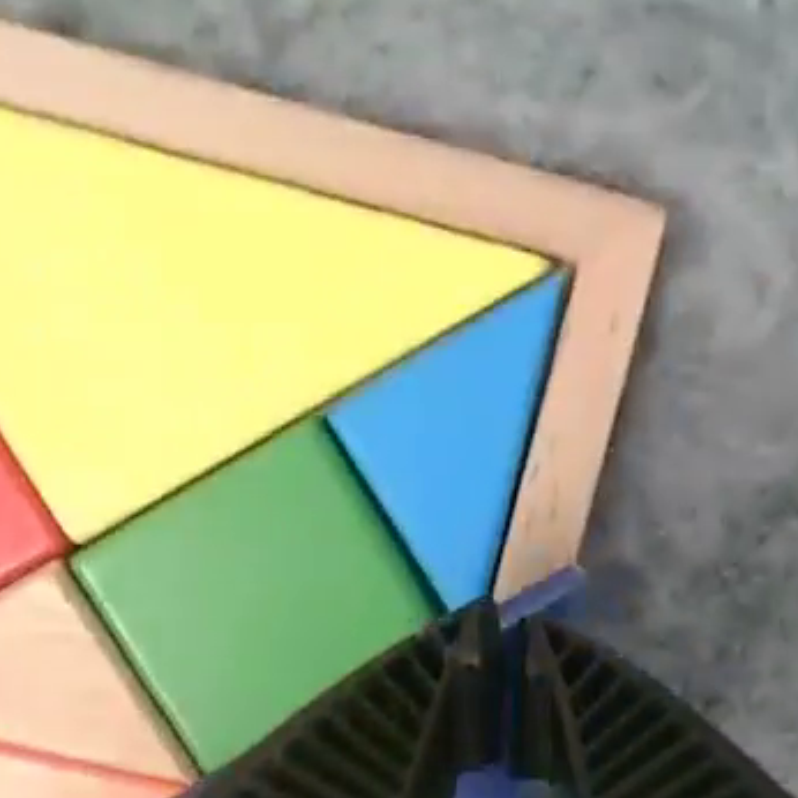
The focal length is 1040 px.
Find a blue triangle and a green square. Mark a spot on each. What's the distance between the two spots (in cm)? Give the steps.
Blue triangle: pixel (437, 434), depth ≈ 13.9 cm
Green square: pixel (268, 580), depth ≈ 13.9 cm
Offset across the image ≈ 2.9 cm
Depth offset = 13.9 - 13.9 = 0.0 cm
Straight-line distance = √(offset across the image² + depth offset²) = √(2.9² + 0.0²) = 2.9 cm
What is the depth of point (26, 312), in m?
0.135
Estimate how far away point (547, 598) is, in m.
0.137
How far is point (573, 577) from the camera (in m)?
0.139
